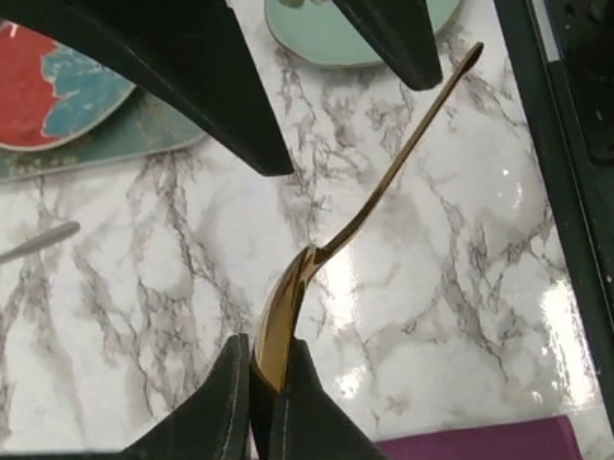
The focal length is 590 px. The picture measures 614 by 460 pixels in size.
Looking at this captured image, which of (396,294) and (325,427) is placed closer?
(325,427)

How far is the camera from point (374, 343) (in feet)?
1.493

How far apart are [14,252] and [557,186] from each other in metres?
0.502

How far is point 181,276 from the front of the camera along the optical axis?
521mm

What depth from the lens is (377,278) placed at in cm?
47.9

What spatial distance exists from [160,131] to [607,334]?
0.436 metres

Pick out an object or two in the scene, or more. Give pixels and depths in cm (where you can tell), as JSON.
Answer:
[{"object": "red plate", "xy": [36, 76], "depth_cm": 65.3}, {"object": "gold spoon", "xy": [376, 189]}]

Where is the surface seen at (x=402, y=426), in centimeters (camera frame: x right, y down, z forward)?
(6.9, 14.3, 42.2)

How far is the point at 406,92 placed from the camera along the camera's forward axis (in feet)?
1.818

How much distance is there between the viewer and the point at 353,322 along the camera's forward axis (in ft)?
1.531

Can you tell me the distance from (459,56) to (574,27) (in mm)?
98

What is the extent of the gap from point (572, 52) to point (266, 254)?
0.311m

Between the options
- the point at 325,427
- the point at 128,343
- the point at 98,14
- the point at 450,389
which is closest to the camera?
the point at 325,427

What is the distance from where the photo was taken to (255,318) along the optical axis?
0.487 m

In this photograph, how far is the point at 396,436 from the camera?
420 millimetres

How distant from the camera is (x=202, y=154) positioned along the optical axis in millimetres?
576

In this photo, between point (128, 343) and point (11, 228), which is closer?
point (128, 343)

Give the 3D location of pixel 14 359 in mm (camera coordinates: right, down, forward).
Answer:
(-266, 118, 522)
